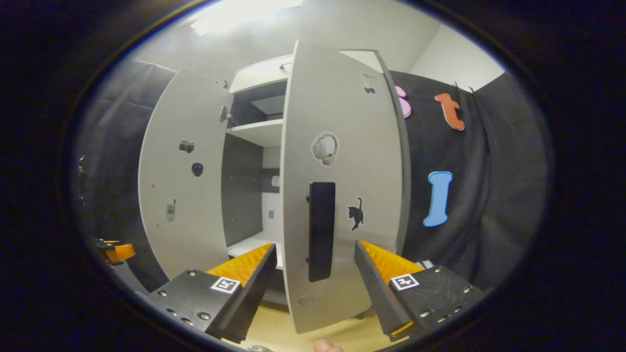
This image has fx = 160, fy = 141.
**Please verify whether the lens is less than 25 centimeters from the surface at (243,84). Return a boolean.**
False

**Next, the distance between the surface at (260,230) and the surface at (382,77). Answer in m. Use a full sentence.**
The real-world distance between the surface at (260,230) and the surface at (382,77) is approximately 0.808 meters.

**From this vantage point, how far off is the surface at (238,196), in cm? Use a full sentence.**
The camera is separated from the surface at (238,196) by 51.7 centimeters.

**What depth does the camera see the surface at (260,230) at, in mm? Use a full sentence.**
The surface at (260,230) is at a depth of 667 millimeters.

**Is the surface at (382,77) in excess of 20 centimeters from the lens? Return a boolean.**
True

